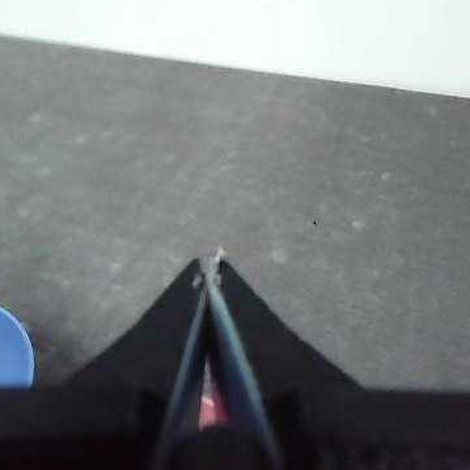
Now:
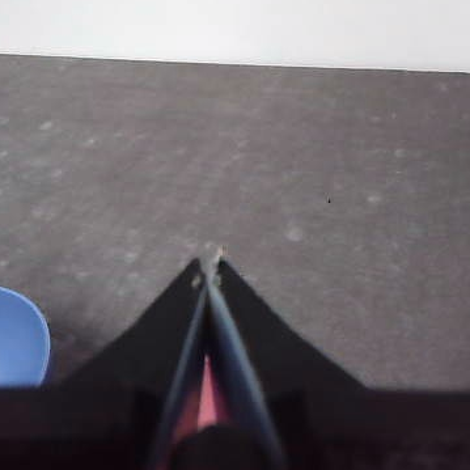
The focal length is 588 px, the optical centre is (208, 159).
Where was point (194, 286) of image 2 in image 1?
on the gripper
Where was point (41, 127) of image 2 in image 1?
[30, 119]
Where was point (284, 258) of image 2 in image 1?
[267, 280]
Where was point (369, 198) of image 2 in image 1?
[354, 223]
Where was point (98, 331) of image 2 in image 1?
[80, 344]
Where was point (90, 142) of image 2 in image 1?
[80, 139]
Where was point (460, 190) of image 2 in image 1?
[442, 221]
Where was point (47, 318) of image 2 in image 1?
[29, 329]
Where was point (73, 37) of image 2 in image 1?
[67, 24]
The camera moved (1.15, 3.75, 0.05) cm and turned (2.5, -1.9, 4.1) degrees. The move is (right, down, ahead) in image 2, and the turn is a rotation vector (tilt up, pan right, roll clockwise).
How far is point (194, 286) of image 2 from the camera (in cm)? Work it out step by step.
Same point in image 1: it moves with the camera, so can't triangulate
Depth by eye ≈ 11.2 cm
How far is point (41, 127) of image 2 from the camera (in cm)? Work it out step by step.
Same point in image 1: (30, 119)
Lens distortion: small
Corrected for the turn = (30, 119) rotated by (-2.5, 1.9, -4.1) degrees = (50, 157)
Parallax in y = 157 - 127 = 30 px
Pixels from centre = 157 - 159 = -2 px
Depth = (focal length * move down - pixels from centre * move ahead) / parallax = (588 * 3.75 - (-2) * 0.05) / 30 = (2205 - (-0.1)) / 30 = 2205.1 / 30 = 73.5 cm
